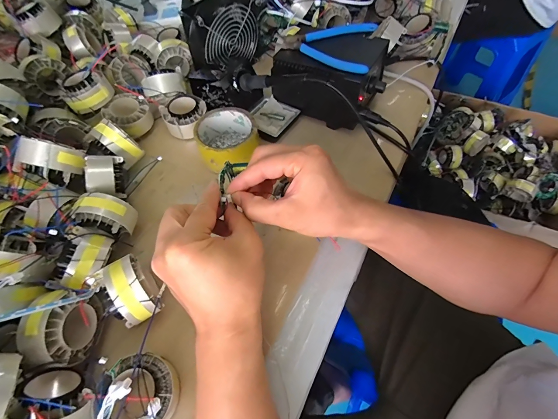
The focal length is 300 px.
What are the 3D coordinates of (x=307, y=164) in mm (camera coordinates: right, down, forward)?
(25, -40, 261)

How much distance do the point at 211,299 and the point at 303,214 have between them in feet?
0.347

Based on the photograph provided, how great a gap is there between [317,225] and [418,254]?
0.386 ft

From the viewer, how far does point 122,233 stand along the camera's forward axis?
0.350 metres

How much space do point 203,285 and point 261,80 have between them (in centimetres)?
30.4

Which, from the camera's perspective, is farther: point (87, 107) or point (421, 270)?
point (87, 107)

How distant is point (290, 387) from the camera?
286 millimetres

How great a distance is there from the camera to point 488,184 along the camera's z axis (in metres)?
0.825

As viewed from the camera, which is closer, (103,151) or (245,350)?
(245,350)

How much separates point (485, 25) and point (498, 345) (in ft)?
3.698

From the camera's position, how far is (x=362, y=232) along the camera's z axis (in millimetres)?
286

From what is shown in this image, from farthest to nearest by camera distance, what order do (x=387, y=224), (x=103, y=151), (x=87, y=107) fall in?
(x=87, y=107) → (x=103, y=151) → (x=387, y=224)

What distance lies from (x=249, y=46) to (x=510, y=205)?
827 millimetres

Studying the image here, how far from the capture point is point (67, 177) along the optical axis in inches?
13.80

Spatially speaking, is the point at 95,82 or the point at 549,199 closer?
the point at 95,82

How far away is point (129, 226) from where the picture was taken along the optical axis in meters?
0.344

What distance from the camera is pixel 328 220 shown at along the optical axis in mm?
274

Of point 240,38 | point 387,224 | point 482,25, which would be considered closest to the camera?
point 387,224

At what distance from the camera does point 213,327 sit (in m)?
0.225

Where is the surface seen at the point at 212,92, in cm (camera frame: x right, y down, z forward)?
(-11.4, -20.2, 51.3)

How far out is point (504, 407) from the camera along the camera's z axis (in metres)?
0.332

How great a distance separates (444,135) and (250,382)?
857 millimetres

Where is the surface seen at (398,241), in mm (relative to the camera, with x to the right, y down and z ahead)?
(119, 32, 297)
